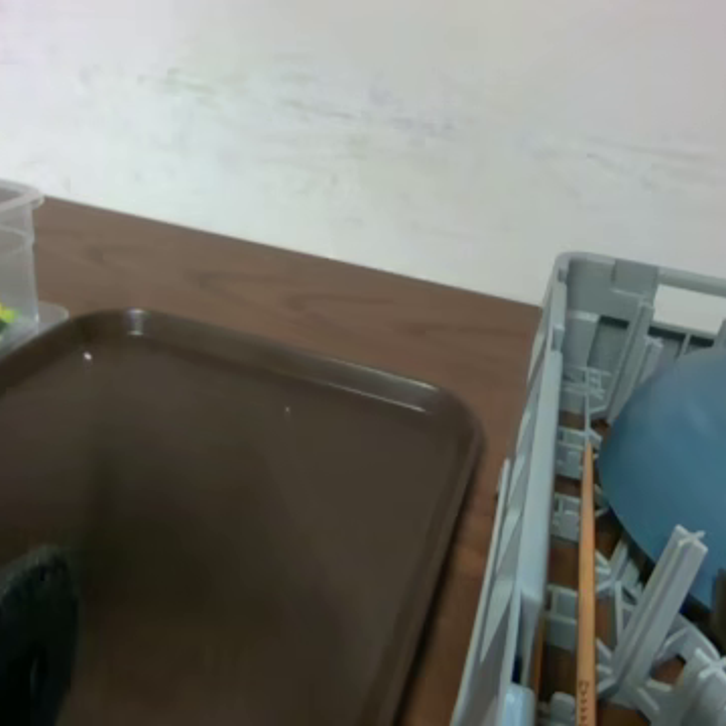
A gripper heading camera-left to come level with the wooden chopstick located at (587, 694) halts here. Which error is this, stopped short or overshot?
Overshot
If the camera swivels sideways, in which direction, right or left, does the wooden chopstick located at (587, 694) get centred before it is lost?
Right
